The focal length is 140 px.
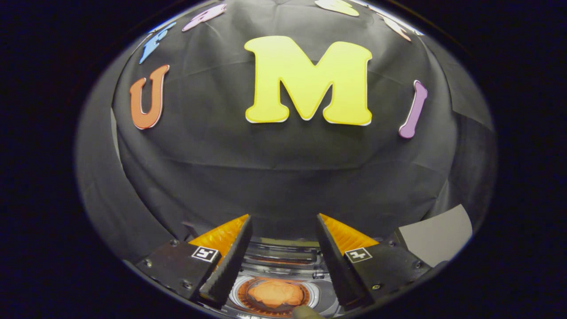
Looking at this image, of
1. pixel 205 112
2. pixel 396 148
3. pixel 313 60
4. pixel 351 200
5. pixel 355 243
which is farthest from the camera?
pixel 351 200

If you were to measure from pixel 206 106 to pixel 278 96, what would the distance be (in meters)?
0.215

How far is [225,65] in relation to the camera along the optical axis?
0.909 ft

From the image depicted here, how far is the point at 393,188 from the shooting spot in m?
0.512

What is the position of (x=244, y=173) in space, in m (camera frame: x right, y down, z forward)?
(-0.142, 0.048, 0.459)

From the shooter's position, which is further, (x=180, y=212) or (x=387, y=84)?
(x=180, y=212)

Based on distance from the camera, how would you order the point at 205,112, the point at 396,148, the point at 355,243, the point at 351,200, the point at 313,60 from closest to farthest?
the point at 355,243
the point at 313,60
the point at 205,112
the point at 396,148
the point at 351,200

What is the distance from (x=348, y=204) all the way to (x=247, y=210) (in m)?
0.428

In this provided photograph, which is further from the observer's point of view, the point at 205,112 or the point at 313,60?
the point at 205,112

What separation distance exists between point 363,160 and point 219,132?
481 millimetres

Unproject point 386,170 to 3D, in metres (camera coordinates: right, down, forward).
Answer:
(0.399, 0.044, 0.470)

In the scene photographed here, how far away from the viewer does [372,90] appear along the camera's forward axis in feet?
1.041

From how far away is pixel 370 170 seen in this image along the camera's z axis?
0.466m

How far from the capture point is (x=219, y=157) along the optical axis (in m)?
0.429

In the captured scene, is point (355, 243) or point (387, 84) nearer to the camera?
point (355, 243)

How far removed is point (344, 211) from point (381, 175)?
0.236 metres

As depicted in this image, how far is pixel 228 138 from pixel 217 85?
0.186m

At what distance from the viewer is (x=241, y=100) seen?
341 mm

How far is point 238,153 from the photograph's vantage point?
422 mm

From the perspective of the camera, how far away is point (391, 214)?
1.853 feet

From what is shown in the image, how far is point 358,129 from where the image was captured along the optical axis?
0.387 meters

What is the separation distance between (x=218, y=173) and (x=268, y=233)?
0.431 meters

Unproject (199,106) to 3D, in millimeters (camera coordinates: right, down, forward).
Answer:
(-268, -188, 340)
